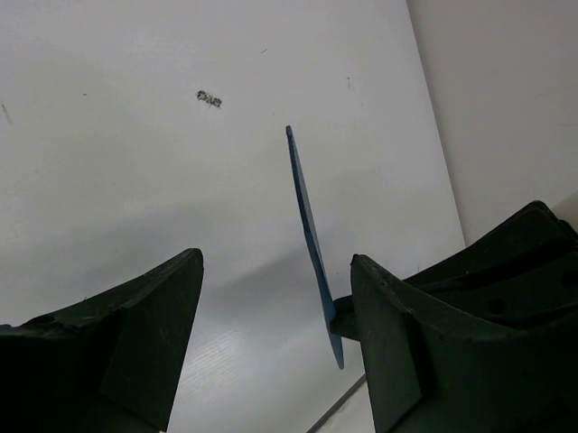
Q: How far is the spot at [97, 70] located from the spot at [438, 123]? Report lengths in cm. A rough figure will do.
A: Around 68 cm.
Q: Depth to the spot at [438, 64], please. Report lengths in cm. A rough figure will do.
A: Around 73 cm.
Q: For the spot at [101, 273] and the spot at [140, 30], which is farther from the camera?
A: The spot at [140, 30].
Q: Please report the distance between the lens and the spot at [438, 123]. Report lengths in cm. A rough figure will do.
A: Around 76 cm.
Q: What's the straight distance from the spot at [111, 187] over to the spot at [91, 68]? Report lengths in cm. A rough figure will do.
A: Around 10 cm.
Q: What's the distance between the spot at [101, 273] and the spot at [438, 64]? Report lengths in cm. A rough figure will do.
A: Around 74 cm.
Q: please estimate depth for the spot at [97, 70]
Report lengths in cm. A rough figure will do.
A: Around 30 cm.
